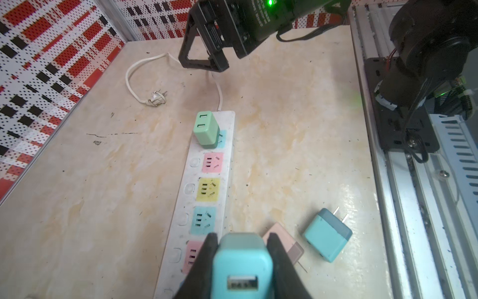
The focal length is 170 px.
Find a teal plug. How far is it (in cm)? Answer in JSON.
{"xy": [327, 234], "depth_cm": 20.6}
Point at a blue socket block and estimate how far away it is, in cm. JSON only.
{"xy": [205, 213], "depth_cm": 24.0}
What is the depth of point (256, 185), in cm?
27.6
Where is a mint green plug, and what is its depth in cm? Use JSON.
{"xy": [206, 127], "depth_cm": 25.1}
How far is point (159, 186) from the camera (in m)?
0.308
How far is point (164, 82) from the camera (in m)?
0.449
